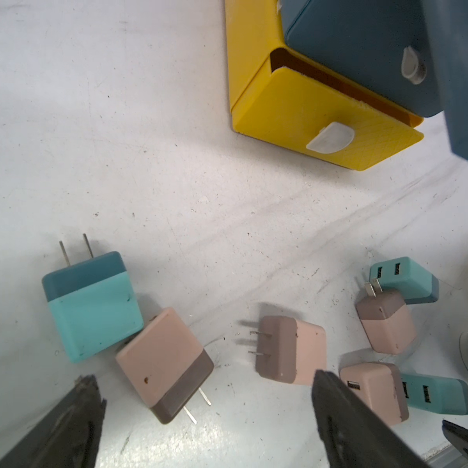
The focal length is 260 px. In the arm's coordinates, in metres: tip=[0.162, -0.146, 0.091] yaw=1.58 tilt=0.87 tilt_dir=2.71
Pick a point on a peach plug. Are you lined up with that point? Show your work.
Peach plug: pixel (163, 365)
Going straight down, the gripper lands at: (152, 361)
Offset right in the picture ≈ 0.006 m
Offset up in the picture ≈ -0.002 m
Picture right, in the arm's axes = (cos(yaw), sin(yaw)) = (cos(1.58), sin(1.58)) = (-0.009, 1.000)
Picture up, in the arm's axes = (-sin(yaw), cos(yaw)) = (-1.000, -0.009)
Move = offset right × picture right + offset up × picture up = 0.006 × (-0.009, 1.000) + (-0.002) × (-1.000, -0.009) = (0.002, 0.006) m
Goal = tip + move = (0.162, -0.146) + (0.002, 0.006) = (0.164, -0.140) m
Length of the move = √(0.002² + 0.006²) = 0.006 m
Lined up (within 0.02 m)? 0.006 < 0.02, so yes
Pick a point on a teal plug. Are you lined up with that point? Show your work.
Teal plug: pixel (92, 303)
Going straight down, the gripper lands at: (152, 361)
Offset right in the picture ≈ -0.035 m
Offset up in the picture ≈ 0.028 m
Picture right, in the arm's axes = (cos(yaw), sin(yaw)) = (cos(1.58), sin(1.58)) = (-0.009, 1.000)
Picture up, in the arm's axes = (-sin(yaw), cos(yaw)) = (-1.000, -0.009)
Move = offset right × picture right + offset up × picture up = -0.035 × (-0.009, 1.000) + 0.028 × (-1.000, -0.009) = (-0.028, -0.035) m
Goal = tip + move = (0.162, -0.146) + (-0.028, -0.035) = (0.134, -0.181) m
Length of the move = √((-0.028)² + (-0.035)²) = 0.045 m
Lined up (within 0.02 m)? 0.045 ≥ 0.02, so no
